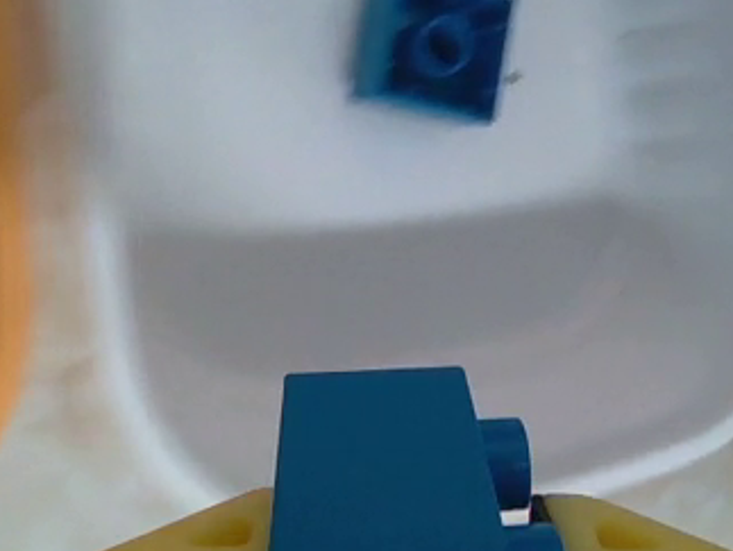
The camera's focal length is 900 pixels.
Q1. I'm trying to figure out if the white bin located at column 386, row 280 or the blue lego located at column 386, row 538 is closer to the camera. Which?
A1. the blue lego

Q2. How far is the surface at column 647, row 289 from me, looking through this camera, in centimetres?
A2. 23.1 centimetres

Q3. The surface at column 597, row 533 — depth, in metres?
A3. 0.081 metres

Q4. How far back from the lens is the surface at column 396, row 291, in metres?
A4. 0.232 metres

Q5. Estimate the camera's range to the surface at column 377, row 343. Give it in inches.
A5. 9.1 inches

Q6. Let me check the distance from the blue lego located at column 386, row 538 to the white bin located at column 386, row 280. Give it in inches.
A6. 6.2 inches

